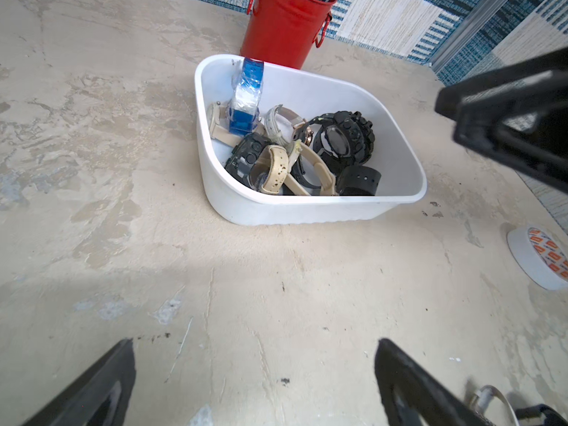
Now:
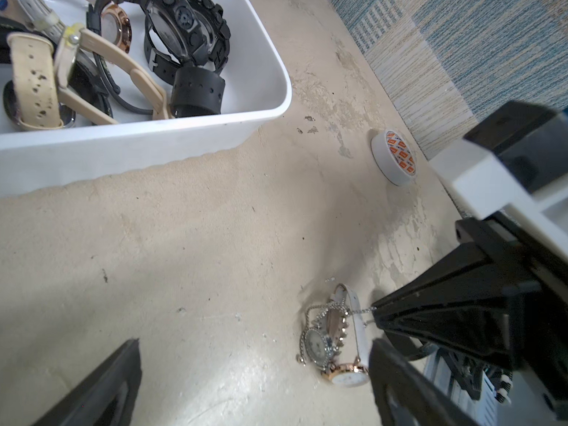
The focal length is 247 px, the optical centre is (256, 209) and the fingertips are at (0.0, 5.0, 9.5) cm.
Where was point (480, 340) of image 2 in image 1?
out of view
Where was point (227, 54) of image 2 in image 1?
[371, 152]
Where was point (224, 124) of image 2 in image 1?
[377, 203]
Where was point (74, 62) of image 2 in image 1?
[294, 159]
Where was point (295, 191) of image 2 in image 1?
[419, 264]
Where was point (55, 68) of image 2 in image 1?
[289, 163]
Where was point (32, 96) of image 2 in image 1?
[276, 176]
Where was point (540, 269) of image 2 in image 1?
out of view
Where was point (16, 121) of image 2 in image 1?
[258, 187]
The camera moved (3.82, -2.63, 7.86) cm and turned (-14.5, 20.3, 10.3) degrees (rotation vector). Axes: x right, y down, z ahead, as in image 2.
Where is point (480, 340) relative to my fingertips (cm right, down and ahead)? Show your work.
Same point in image 1: out of view, so can't triangulate
Depth: about 16.6 cm
Right of the camera: about 15.2 cm
Down from the camera: about 8.3 cm
Offset = (right, down, depth) - fingertips = (15.2, 8.3, 16.6) - (0.0, 5.0, 9.5) = (15.2, 3.3, 7.1) cm
Is that point where the fingertips would close? no
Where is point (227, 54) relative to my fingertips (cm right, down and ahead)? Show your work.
Same point in image 1: (371, 152)
Lens distortion: small
With the camera's turn undone = (371, 152) rotated by (14.5, -20.3, -10.3) degrees = (265, 76)
Disparity in x = 265 - 227 = 38 px
Pixels from centre = 265 - 256 = 9 px
Depth = (focal length * move right - pixels from centre * move ahead) / disparity = (247 * 3.82 - 9 * 7.86) / 38 = (943.54 - 70.74) / 38 = 872.8 / 38 = 23.0 cm
Right of the camera: about -2.7 cm
Down from the camera: about -13.5 cm
Offset = (right, down, depth) - fingertips = (-2.7, -13.5, 23.0) - (0.0, 5.0, 9.5) = (-2.7, -18.5, 13.5) cm
Is that point where the fingertips would close? no
